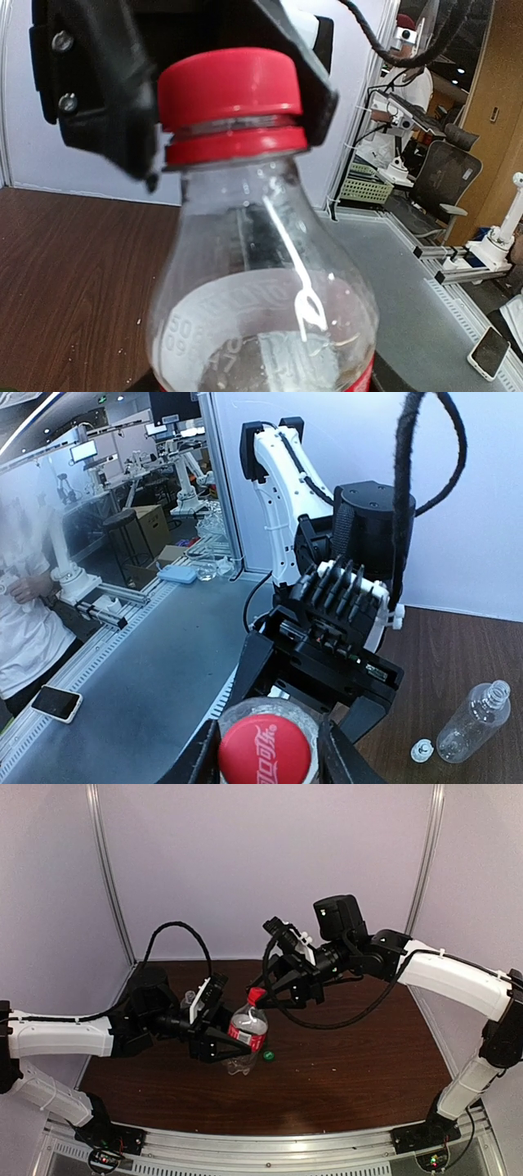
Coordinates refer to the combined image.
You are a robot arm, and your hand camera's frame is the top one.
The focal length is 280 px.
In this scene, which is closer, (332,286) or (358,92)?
(332,286)

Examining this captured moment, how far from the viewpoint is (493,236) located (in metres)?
0.70

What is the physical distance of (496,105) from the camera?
1.85 meters

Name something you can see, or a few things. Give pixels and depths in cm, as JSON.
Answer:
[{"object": "red cap", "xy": [230, 91], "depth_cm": 5.1}]

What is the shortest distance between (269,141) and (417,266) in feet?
2.49

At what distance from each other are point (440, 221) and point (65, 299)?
216.0 centimetres

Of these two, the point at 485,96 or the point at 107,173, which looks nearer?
the point at 107,173

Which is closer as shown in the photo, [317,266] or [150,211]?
[317,266]

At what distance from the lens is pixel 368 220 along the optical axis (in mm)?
848

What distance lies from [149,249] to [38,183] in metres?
0.47

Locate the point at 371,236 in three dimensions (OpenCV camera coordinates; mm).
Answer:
(300, 93, 761)

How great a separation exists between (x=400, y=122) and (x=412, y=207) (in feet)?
4.78

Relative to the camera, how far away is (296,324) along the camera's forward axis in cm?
4.8

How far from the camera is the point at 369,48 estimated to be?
24.27 inches

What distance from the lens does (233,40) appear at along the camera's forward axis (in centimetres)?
8.7

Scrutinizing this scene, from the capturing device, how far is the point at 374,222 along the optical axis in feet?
2.77

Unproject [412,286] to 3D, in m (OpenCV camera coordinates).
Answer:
(0.345, 0.198, 0.578)

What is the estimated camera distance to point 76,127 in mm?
75
